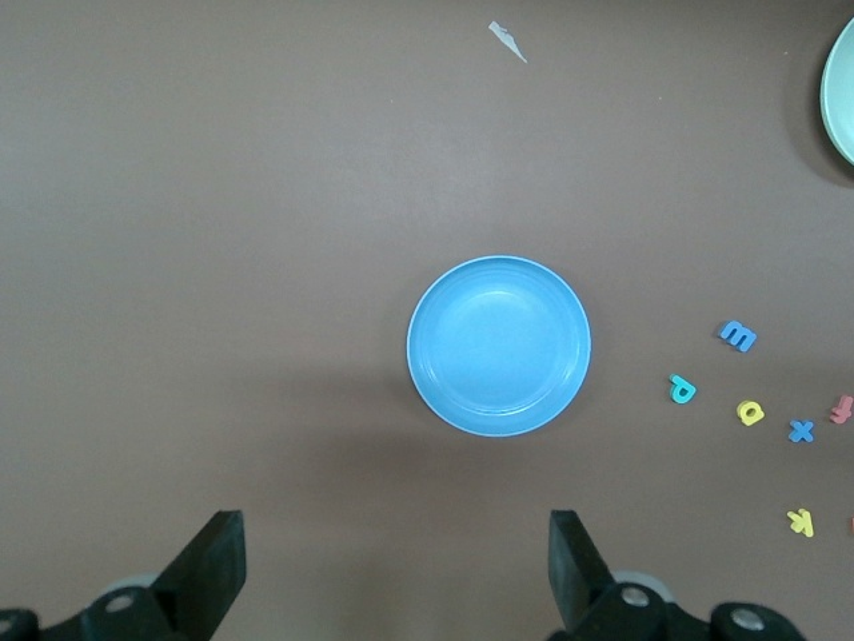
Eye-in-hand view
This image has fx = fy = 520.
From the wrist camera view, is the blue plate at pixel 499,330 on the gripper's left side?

no

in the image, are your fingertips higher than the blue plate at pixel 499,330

no

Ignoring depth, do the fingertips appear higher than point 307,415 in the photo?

no

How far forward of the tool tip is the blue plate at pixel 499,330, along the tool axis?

41.2 cm

